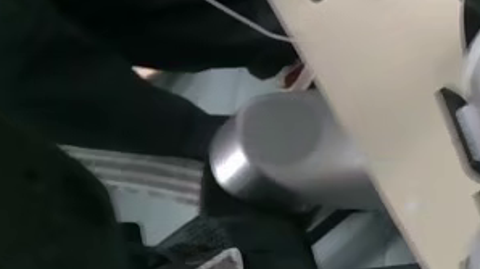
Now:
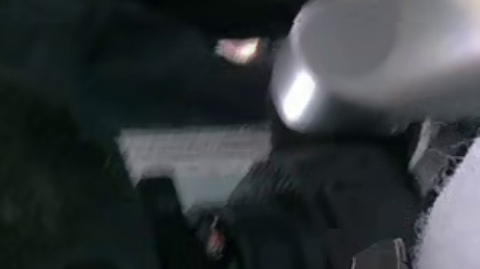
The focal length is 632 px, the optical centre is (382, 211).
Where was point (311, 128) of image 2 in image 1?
[240, 194]
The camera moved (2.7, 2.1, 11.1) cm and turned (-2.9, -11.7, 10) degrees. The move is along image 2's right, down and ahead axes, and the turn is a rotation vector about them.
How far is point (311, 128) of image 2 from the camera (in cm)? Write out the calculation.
Same point in image 1: (240, 194)
Lens distortion: small
Without the rotation = (240, 194) rotated by (2.9, 11.7, -10) degrees = (367, 176)
Disparity in x = 367 - 311 = 56 px
Pixels from centre = 367 - 382 = -15 px
Depth = (focal length · move right - pixels from centre · move ahead) / disparity = (632 · 2.7 - (-15) · 11.1) / 56 = (1706.4 - (-166.5)) / 56 = 1872.9 / 56 = 33.4 cm
